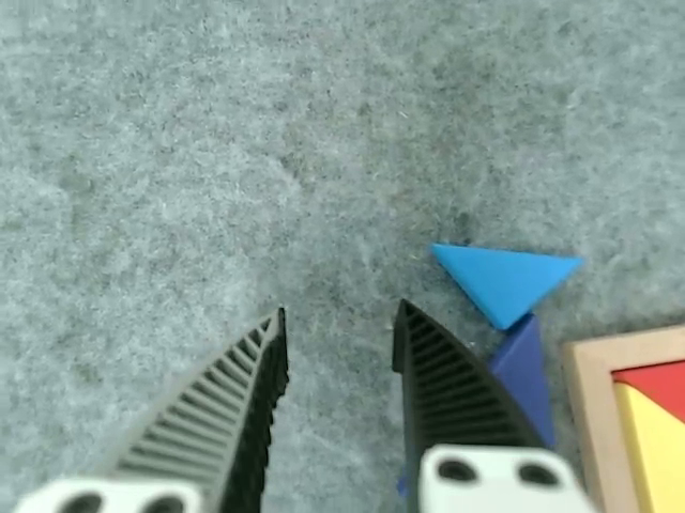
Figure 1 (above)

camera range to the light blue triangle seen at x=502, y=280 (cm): 15.0
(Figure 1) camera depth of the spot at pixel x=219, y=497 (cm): 7.2
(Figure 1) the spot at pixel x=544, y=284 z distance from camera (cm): 15.0
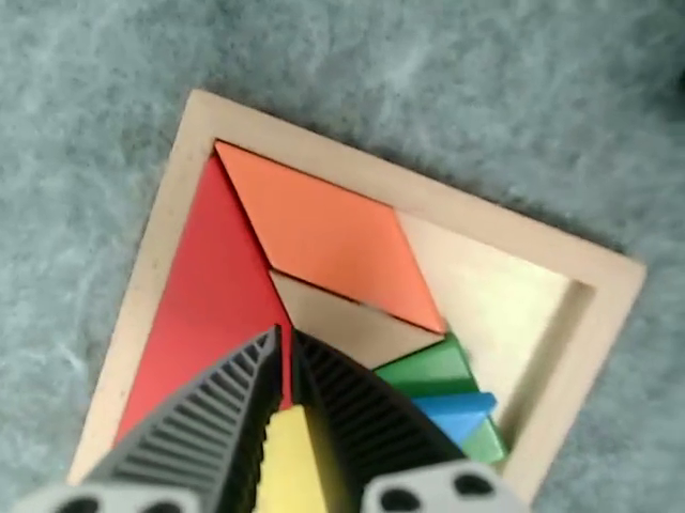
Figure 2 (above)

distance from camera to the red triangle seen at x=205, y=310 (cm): 12.7
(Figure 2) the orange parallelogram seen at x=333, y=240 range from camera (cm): 12.0
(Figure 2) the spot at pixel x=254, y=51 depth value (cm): 11.9
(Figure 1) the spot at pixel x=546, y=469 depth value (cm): 7.5
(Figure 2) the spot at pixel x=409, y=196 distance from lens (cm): 11.6
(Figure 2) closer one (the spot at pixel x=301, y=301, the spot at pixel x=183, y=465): spot at pixel x=183, y=465
